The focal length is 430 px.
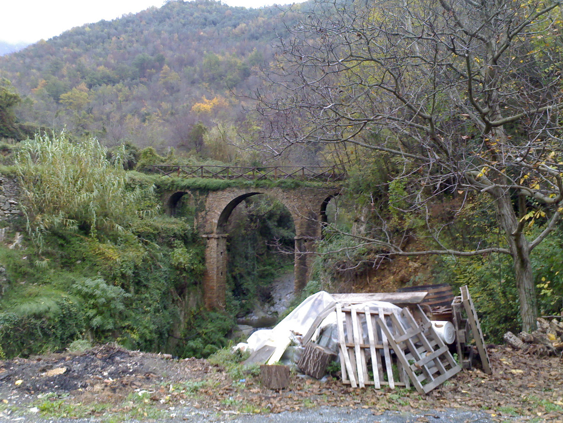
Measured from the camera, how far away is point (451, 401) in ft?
15.4

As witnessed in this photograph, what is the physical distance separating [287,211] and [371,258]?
49.3ft

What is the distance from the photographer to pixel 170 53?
186 ft

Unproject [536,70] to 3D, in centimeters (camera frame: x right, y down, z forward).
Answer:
(468, -259, 789)

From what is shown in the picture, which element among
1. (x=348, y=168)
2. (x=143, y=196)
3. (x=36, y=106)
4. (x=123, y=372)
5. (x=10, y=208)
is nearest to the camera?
(x=123, y=372)

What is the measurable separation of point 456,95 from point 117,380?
260 inches

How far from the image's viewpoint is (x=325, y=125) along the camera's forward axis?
20.5 feet

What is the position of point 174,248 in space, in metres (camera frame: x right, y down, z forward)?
(-4.40, 1.50, 17.55)

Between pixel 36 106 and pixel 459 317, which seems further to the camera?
pixel 36 106

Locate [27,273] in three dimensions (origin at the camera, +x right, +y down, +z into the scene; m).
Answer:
(-5.60, 1.36, 9.45)

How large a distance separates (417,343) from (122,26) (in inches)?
2909

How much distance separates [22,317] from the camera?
7.89 meters

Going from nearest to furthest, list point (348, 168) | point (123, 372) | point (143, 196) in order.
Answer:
point (123, 372)
point (348, 168)
point (143, 196)

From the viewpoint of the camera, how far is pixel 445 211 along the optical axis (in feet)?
31.9

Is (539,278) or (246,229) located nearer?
(539,278)

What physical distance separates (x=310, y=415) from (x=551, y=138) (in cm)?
438

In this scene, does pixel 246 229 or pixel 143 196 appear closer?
pixel 143 196

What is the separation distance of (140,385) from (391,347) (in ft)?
9.89

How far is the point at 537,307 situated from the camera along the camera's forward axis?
664 cm

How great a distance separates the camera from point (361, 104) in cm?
804

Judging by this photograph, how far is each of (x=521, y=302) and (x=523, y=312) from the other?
15 centimetres

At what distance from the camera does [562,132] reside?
18.0ft

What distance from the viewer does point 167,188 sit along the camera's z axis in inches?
807
